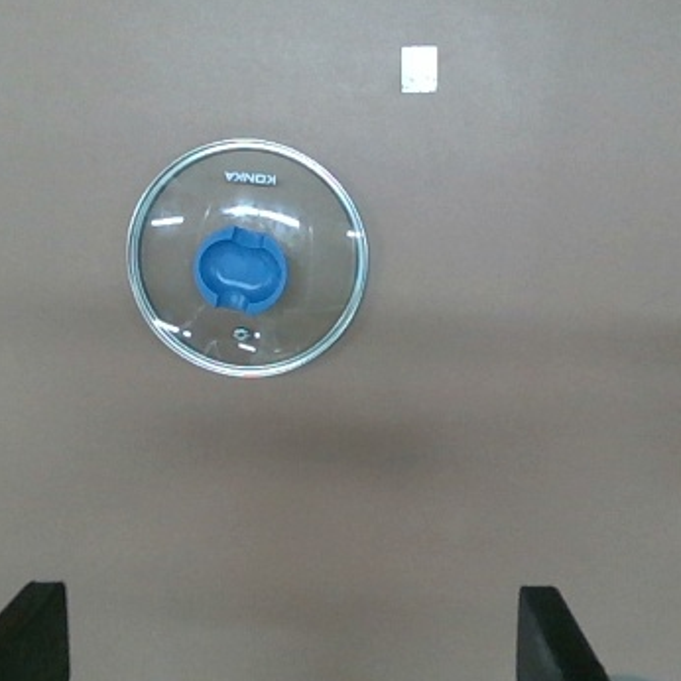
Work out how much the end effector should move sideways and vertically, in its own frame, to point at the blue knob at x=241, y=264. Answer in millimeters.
Aligning the claw with the blue knob at x=241, y=264 in the tool frame takes 61mm to the left and 63mm up.
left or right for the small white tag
To center on the small white tag, the arm must translate right.
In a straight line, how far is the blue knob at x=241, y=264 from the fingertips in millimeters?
Distance from the fingertips to the blue knob at x=241, y=264: 371mm.
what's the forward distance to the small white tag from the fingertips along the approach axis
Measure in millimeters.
The axial distance from the jaws to the small white tag is 378mm.
